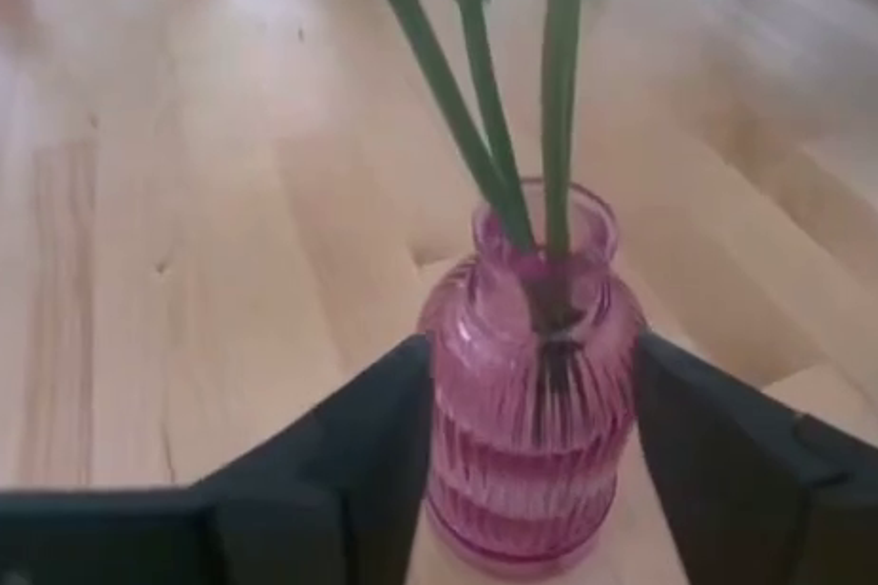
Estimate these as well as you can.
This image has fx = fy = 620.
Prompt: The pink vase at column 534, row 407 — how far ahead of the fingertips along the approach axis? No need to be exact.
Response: Roughly 1 centimeter.

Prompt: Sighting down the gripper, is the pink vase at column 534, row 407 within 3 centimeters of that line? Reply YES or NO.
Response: YES.

